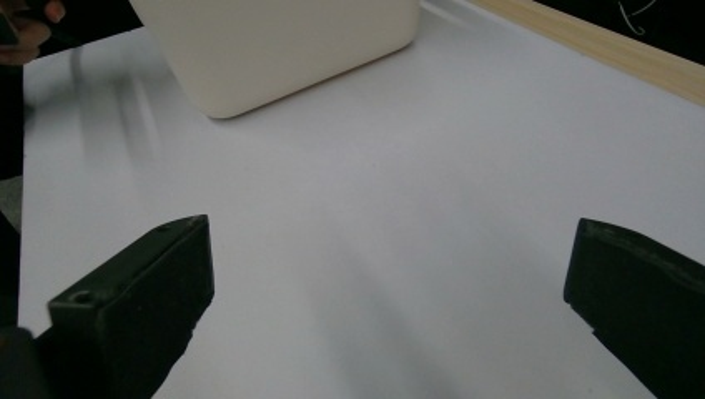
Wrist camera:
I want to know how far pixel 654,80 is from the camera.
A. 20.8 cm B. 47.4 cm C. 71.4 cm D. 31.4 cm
D. 31.4 cm
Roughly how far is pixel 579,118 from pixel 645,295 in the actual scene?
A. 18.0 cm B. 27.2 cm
B. 27.2 cm
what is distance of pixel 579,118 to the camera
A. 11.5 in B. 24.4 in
A. 11.5 in
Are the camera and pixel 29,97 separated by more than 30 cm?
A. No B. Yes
B. Yes
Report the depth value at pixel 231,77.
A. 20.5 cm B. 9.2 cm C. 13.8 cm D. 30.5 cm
D. 30.5 cm
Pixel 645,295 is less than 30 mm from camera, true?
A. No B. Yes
A. No
